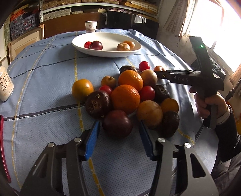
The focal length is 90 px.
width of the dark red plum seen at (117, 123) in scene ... 3.4 cm
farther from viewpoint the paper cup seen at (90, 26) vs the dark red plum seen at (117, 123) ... the paper cup
